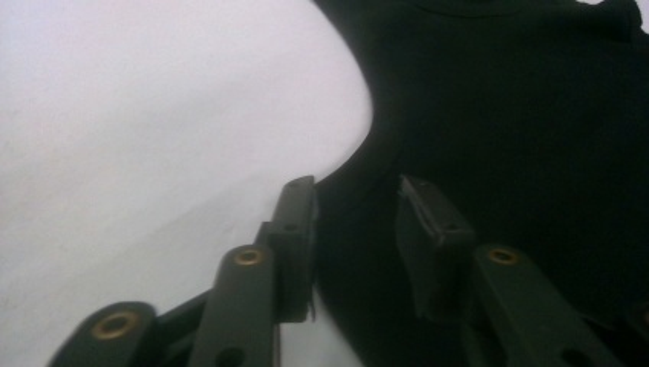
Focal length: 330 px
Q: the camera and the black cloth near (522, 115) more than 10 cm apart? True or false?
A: True
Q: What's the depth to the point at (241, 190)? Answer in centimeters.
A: I'd estimate 13.9 cm.
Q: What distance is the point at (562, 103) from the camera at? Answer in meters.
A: I'd say 0.206 m.
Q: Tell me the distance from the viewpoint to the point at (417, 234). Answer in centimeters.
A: Estimated at 8.6 cm.
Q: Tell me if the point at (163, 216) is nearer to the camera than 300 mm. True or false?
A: True
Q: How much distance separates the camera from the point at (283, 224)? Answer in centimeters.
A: Looks like 8.1 cm.
